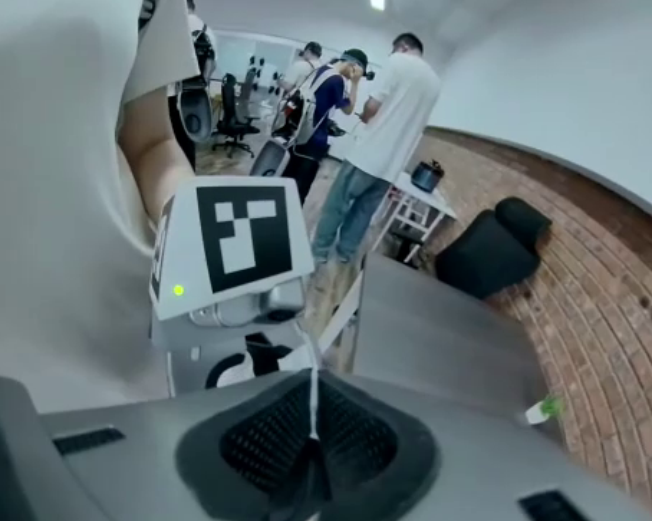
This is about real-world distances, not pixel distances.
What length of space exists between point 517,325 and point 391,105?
124.9cm

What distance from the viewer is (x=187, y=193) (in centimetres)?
8.2

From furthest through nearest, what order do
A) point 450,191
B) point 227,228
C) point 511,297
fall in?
point 450,191 > point 511,297 > point 227,228

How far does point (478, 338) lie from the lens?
57.8cm

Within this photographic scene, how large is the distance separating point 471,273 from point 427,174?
3.701 ft

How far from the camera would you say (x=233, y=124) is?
2.818 m

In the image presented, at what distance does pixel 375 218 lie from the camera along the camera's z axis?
2.184 meters

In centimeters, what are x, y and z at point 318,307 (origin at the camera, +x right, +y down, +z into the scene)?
(-5.2, 31.7, 142.0)

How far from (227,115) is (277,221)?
12.139ft

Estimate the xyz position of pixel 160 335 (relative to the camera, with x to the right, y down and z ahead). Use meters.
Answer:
(-0.087, 0.039, 0.093)

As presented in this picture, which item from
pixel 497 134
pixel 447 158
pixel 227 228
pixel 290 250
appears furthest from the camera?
pixel 447 158

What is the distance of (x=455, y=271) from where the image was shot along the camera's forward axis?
3.542ft

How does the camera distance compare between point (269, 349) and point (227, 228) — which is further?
point (269, 349)

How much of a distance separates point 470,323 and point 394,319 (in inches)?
12.41

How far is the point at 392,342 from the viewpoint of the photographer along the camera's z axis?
46.8 cm

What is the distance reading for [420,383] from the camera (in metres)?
0.405

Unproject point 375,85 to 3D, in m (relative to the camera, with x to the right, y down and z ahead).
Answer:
(0.288, -0.997, 1.022)

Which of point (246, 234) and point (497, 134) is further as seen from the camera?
point (497, 134)

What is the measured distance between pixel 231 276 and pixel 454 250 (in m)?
1.325

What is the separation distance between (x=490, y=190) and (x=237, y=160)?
123.49 inches

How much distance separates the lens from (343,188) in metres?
1.430

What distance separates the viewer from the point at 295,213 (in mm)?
121

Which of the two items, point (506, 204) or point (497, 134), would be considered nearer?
point (506, 204)
